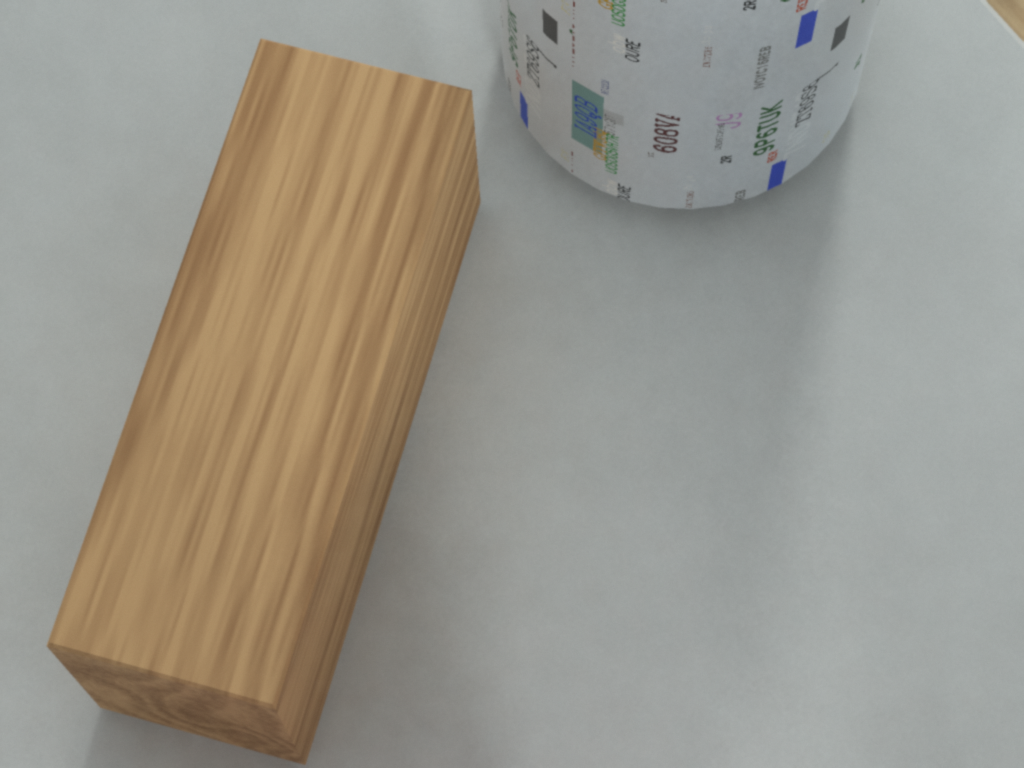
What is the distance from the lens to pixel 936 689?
468 millimetres

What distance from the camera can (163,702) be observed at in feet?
1.45

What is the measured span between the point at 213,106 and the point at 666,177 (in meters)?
0.10

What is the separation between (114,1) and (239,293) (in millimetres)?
111

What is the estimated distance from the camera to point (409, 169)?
44.8 cm

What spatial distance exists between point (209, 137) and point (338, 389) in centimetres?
9.9

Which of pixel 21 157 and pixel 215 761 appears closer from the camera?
pixel 215 761

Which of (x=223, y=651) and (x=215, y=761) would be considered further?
(x=215, y=761)

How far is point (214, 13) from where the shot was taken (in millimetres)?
520

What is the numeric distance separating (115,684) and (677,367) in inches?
5.20

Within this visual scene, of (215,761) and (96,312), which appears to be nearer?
(215,761)

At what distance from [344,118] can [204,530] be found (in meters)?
0.08

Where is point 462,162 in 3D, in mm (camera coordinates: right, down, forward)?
(-10, -43, 465)

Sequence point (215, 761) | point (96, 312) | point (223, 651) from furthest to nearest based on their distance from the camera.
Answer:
point (96, 312), point (215, 761), point (223, 651)

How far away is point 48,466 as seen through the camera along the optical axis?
1.595 feet

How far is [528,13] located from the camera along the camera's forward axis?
1.485 feet

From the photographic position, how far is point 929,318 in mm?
493

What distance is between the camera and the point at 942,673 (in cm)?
46.9

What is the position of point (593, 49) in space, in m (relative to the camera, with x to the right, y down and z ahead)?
(0.015, -0.061, 0.441)

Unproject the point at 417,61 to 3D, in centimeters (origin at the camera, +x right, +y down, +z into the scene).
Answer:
(-2.0, -6.9, 51.5)

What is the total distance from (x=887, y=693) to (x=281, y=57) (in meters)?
0.17

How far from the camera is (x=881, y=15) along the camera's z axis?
517mm

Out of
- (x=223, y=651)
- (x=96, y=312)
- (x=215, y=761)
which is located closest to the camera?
(x=223, y=651)
